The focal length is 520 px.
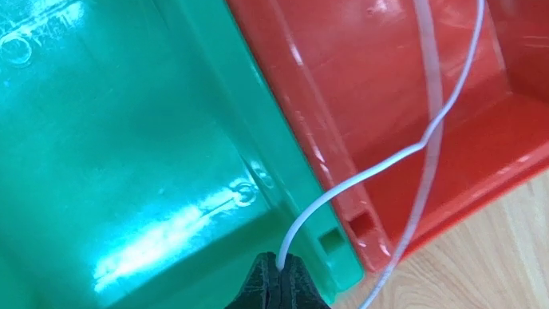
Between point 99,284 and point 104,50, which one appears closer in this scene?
point 104,50

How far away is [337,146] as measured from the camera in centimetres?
13.7

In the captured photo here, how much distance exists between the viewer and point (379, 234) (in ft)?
0.487

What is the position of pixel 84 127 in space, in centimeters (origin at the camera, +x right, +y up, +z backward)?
(-7.1, 1.0, -19.6)

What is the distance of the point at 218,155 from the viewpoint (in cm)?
21.2

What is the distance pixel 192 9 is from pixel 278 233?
119 mm

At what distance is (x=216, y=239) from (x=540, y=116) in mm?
145

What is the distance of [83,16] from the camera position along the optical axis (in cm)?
18.7

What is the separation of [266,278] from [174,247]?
10.6cm

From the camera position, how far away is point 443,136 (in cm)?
22.5

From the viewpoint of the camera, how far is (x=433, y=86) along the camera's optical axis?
22.5cm

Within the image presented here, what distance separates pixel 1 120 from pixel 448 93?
0.583 ft

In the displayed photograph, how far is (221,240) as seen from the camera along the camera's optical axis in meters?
0.221

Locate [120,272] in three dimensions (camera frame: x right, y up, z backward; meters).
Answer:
(-0.064, -0.050, -0.214)

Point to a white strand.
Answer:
[365,171]

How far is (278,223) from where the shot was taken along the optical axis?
220 mm

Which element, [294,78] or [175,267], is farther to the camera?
[175,267]

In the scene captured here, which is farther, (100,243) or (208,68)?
(100,243)
